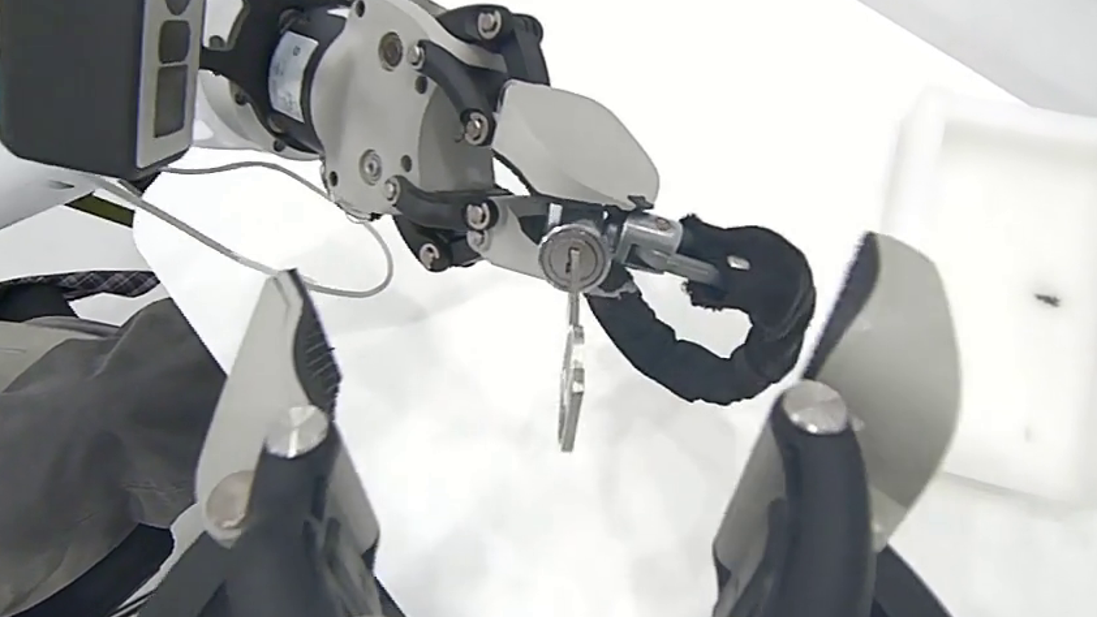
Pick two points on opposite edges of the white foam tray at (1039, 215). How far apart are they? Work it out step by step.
Actual size ≈ 25.4 cm
Edges: (1004, 487), (1037, 109)
Apparent size = √((1037 − 1004)² + (487 − 109)²) = 379 px
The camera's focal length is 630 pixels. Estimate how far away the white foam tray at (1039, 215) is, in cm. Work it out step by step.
Distance from the camera = focal length × actual size / apparent size = 630 × 25.4 / 379 = 42.2 cm
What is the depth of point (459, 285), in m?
0.52
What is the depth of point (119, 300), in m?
0.92
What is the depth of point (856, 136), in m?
0.47
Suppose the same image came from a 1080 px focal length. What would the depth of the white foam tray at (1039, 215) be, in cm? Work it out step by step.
Distance from the camera = focal length × actual size / apparent size = 1080 × 25.4 / 379 = 72.4 cm
